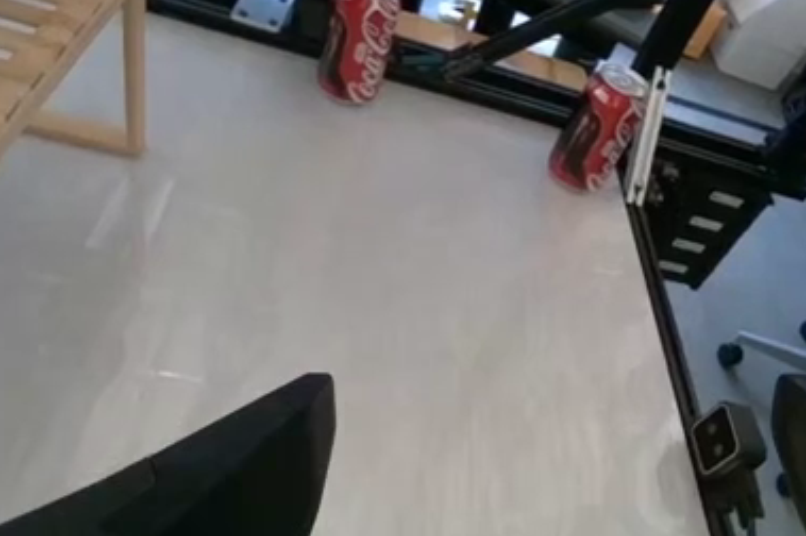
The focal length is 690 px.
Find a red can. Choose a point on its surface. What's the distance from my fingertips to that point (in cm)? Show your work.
Where the fingertips would meet: pixel (550, 401), depth ≈ 11.0 cm
Red can: pixel (364, 15), depth ≈ 63.1 cm
Forward = object depth - fingertip depth = 63.1 - 11.0 = 52.1 cm
Right of the fingertips ≈ -12.2 cm
Down from the fingertips ≈ -26.3 cm
Total distance = √(forward² + right² + down²) = √(52.1² + (-12.2)² + (-26.3)²) = 59.6 cm
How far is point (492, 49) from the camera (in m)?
0.743
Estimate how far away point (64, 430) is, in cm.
39.2
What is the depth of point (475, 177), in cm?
68.7
